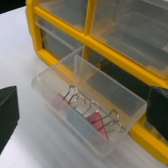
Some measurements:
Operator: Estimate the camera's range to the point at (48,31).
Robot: 26.2 centimetres
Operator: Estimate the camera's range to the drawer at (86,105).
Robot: 27.7 centimetres
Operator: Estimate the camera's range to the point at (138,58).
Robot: 18.1 centimetres
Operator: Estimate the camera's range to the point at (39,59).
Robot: 34.8 centimetres
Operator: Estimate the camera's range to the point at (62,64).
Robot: 20.8 centimetres
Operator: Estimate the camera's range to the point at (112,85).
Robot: 20.2 centimetres
